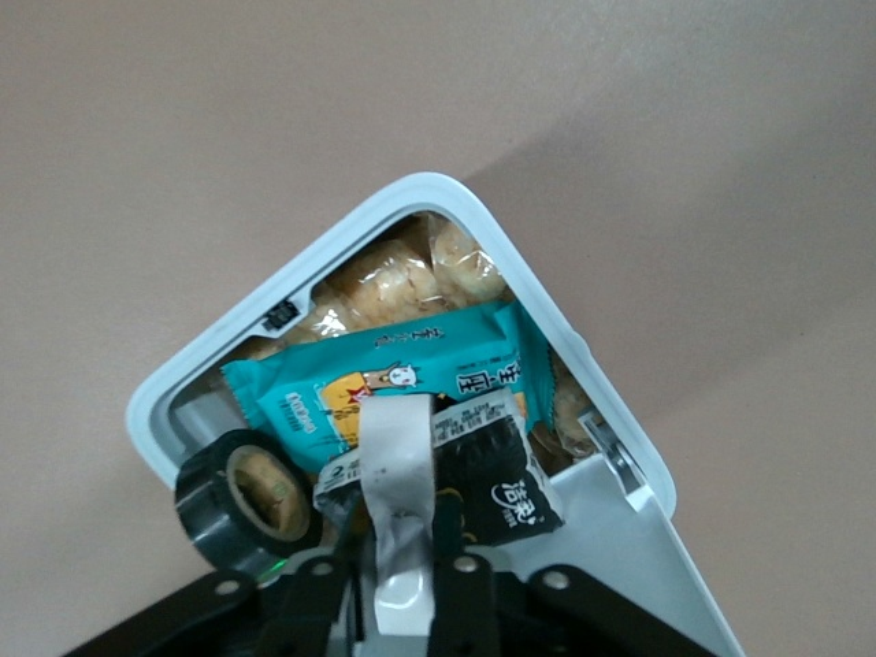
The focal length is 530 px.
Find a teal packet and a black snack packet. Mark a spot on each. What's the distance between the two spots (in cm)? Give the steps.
Teal packet: at (299, 396), depth ≈ 18.6 cm
Black snack packet: at (487, 466), depth ≈ 16.6 cm
Gap across the image ≈ 6.8 cm
Depth gap = 18.6 − 16.6 = 2.0 cm
Straight-line distance = √(gap across the image² + depth gap²) = √(6.8² + 2.0²) = 7.1 cm
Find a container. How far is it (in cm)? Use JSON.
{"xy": [619, 537], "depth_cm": 17.0}
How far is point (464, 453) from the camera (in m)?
0.167
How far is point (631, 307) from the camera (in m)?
0.280
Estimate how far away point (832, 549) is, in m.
0.305
